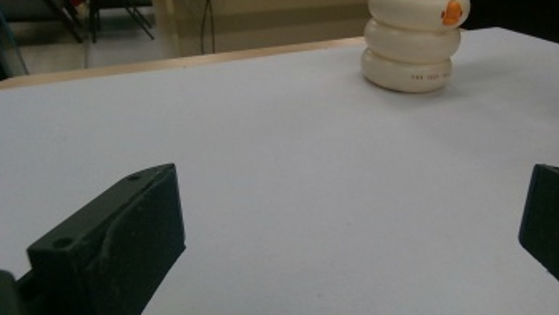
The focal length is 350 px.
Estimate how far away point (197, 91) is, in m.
0.353
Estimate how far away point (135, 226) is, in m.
0.072
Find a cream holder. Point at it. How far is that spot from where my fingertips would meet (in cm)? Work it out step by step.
Where the fingertips would meet: at (345, 176), depth: about 11.2 cm
Cream holder: at (412, 34), depth: about 33.9 cm
Ahead = object depth - fingertip depth = 33.9 - 11.2 = 22.7 cm
Right of the fingertips: about 8.6 cm
Down from the fingertips: about -13.7 cm
Total distance = sqrt(ahead^2 + right^2 + down^2) = sqrt(22.7^2 + 8.6^2 + (-13.7)^2) = 27.9 cm
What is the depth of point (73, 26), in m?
2.835
